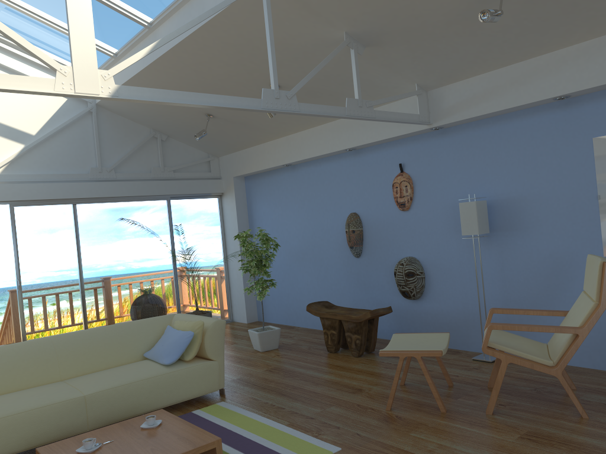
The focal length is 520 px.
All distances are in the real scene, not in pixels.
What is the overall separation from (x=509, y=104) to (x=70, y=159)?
208 inches

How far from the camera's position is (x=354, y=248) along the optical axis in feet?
20.1

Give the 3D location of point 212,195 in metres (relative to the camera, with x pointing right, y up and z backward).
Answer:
(-1.39, 0.48, -8.06)

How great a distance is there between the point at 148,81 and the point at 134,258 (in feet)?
8.08

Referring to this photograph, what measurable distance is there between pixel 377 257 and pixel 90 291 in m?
3.73

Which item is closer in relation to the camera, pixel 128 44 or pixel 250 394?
pixel 250 394

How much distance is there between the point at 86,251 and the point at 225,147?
2386mm

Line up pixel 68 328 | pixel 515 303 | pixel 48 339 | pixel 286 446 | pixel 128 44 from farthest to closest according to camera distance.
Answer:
pixel 68 328, pixel 128 44, pixel 515 303, pixel 48 339, pixel 286 446

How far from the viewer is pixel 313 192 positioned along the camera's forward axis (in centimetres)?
675

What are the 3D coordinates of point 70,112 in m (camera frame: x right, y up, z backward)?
(-3.01, 1.49, -6.81)

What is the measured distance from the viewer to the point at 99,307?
6.86m

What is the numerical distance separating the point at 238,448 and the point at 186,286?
462 cm

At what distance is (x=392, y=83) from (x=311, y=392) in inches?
116

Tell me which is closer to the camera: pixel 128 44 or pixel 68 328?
pixel 128 44

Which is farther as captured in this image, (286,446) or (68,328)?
(68,328)

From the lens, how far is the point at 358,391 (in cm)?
425

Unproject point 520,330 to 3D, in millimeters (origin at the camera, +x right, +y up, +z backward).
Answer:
(1416, -672, -3418)

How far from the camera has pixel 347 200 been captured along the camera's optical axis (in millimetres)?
6290

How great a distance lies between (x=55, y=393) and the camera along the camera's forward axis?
3717 mm

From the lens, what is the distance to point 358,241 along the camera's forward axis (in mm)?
6112

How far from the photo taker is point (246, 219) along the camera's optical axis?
26.1 ft

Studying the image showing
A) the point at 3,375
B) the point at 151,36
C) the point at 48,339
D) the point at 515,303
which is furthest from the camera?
the point at 151,36

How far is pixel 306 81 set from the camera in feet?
13.3
